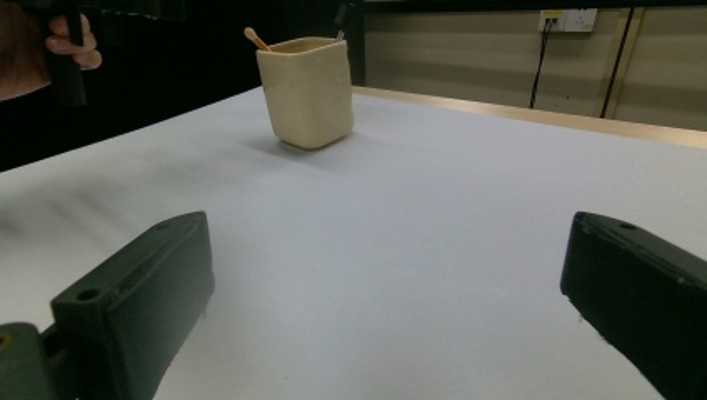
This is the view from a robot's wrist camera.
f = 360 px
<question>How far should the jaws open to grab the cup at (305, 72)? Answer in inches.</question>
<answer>3.8in.</answer>
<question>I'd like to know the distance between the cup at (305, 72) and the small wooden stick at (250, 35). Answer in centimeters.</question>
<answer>8.4cm.</answer>
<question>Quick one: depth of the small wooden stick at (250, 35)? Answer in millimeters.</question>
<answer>396mm.</answer>
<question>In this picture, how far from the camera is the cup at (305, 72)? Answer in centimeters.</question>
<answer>37.1cm.</answer>
